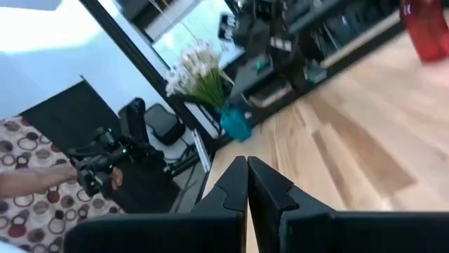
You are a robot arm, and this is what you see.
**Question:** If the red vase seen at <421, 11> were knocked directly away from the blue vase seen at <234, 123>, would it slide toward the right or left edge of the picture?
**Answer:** right

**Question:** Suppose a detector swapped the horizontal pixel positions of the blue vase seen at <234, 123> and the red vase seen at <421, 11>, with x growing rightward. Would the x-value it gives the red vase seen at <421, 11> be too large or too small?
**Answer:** too small

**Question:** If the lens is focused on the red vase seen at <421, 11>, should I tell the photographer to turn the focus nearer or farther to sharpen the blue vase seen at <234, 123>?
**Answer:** farther

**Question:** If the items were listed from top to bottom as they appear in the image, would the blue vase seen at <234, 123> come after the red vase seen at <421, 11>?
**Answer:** yes

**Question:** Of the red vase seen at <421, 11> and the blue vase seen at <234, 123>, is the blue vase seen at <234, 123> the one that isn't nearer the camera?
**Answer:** yes

